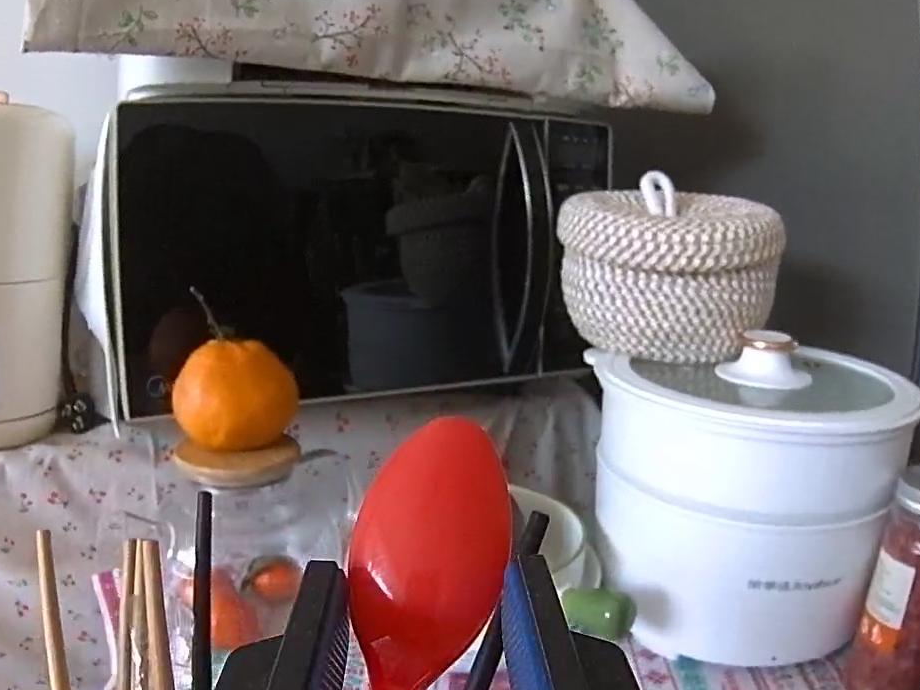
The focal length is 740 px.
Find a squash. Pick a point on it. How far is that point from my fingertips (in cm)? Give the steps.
Where the fingertips would meet: at (433, 581), depth ≈ 12.9 cm
Squash: at (236, 398), depth ≈ 45.1 cm
Forward = object depth - fingertip depth = 45.1 - 12.9 = 32.2 cm
Right of the fingertips ≈ -12.0 cm
Down from the fingertips ≈ -2.4 cm
Total distance = √(forward² + right² + down²) = √(32.2² + (-12.0)² + (-2.4)²) = 34.4 cm
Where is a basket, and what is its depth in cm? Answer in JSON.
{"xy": [664, 272], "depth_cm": 46.8}
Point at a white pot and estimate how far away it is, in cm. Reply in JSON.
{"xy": [725, 588], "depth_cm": 41.3}
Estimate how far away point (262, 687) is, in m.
0.088
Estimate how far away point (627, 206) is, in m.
0.535
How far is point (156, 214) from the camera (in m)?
0.515
